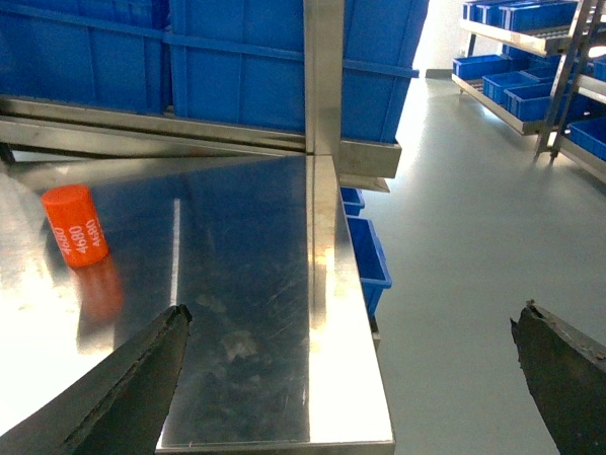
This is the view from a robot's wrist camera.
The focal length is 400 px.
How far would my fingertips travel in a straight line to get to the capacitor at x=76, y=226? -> ~43 cm
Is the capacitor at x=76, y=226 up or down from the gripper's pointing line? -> down
